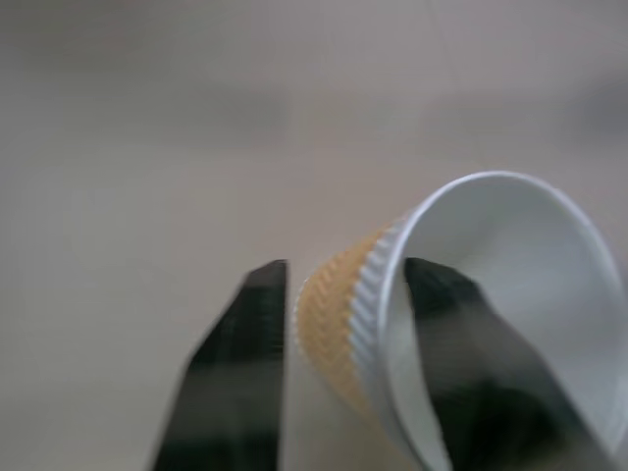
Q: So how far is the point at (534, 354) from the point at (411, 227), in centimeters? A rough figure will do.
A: My estimate is 3cm.
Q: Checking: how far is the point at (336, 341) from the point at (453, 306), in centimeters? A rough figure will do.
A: 3cm or so.
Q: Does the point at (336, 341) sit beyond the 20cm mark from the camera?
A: nope
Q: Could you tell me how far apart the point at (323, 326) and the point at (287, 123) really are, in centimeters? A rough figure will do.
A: That's roughly 11cm.
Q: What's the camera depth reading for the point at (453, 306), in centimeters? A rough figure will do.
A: Roughly 7cm from the viewpoint.
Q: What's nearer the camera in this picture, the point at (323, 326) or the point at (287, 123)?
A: The point at (323, 326) is closest.
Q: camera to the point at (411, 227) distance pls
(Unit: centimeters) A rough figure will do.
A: Roughly 8cm.
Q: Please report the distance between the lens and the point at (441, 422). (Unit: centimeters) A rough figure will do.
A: Close to 7cm.
